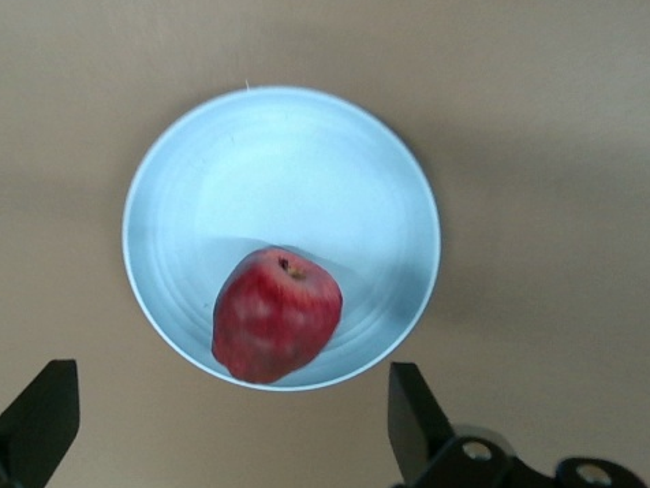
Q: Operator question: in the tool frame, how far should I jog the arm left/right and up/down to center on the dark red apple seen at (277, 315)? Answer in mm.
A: Go 17 mm right and 22 mm down.
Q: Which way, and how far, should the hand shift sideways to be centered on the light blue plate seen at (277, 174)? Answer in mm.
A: Close to 17 mm right.
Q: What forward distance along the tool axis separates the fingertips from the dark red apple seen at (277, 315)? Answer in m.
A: Around 0.145 m forward.
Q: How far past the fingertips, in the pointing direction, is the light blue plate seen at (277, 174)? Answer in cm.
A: About 18.5 cm, forward only.
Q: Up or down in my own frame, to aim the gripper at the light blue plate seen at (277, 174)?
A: Go up.
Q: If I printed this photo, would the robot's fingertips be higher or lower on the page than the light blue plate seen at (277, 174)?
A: In the photo, the robot's fingertips appear lower than the light blue plate seen at (277, 174).
